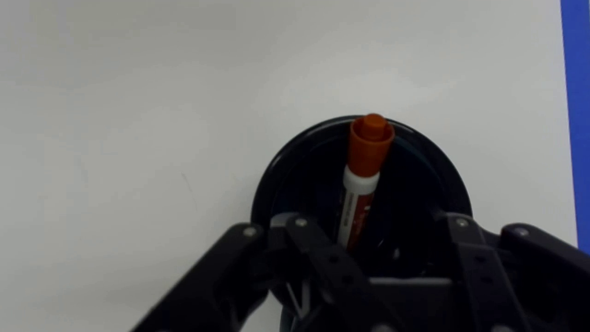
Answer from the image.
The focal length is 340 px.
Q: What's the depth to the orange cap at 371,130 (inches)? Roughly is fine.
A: 5
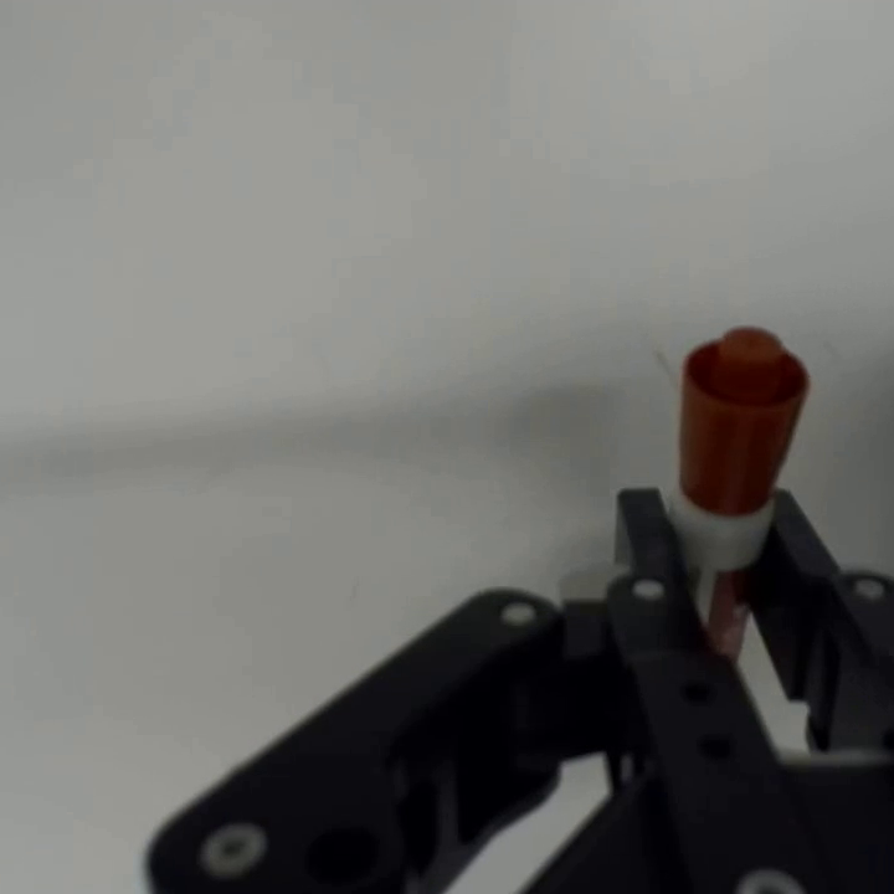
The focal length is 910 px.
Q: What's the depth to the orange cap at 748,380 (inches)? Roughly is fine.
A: 5
